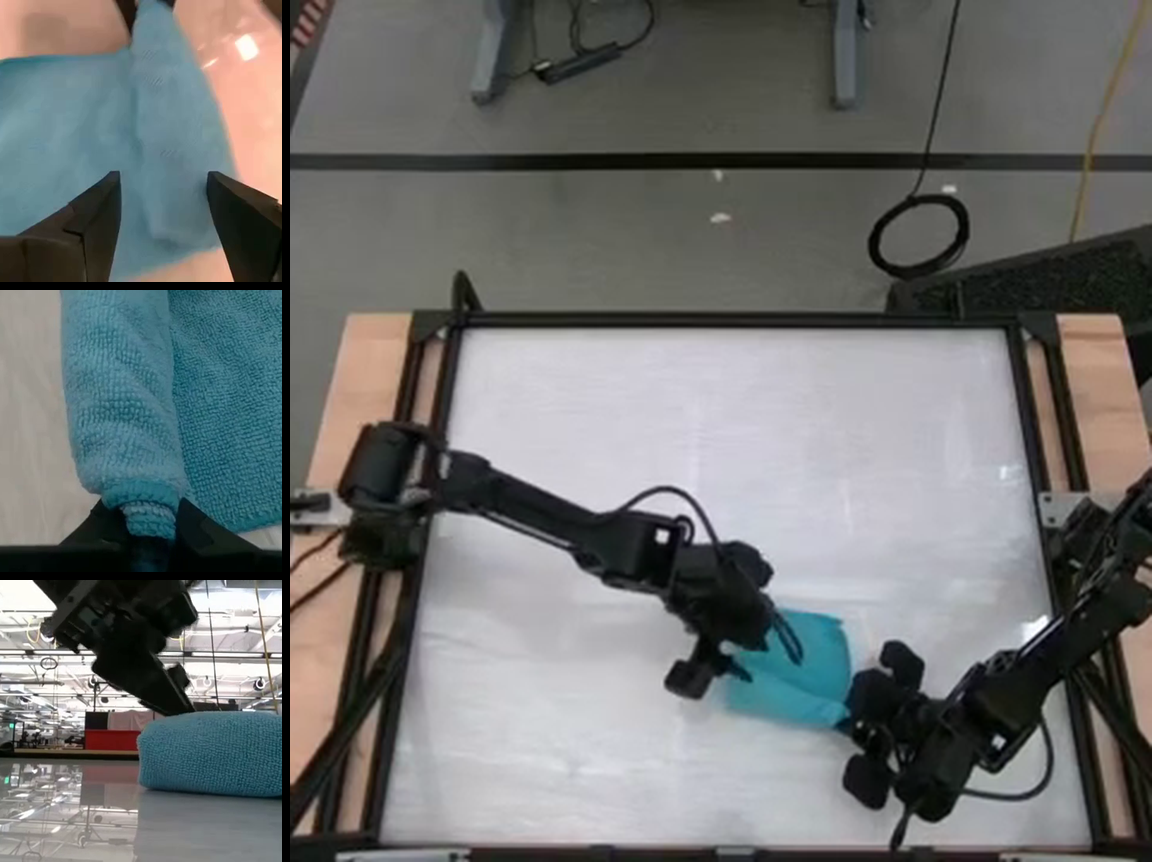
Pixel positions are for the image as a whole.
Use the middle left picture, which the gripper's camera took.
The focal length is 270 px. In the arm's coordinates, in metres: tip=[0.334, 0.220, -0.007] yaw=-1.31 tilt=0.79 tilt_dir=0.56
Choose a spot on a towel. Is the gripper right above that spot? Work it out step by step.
Towel: pixel (124, 416)
Where the gripper would land: (143, 488)
Error right in the picture ≈ 0.000 m
Error up in the picture ≈ 0.018 m
Picture right, in the arm's axes = (cos(yaw), sin(yaw)) = (cos(-1.31), sin(-1.31)) = (0.258, -0.966)
Picture up, in the arm's axes = (-sin(yaw), cos(yaw)) = (0.966, 0.258)
Move = error right × picture right + error up × picture up = 0.000 × (0.258, -0.966) + 0.018 × (0.966, 0.258) = (0.017, 0.005) m
Goal = tip + move = (0.334, 0.220) + (0.017, 0.005) = (0.351, 0.225) m
Distance to move = √(0.017² + 0.005²) = 0.018 m
Lined up (within 0.02 m)? 0.018 < 0.02, so yes
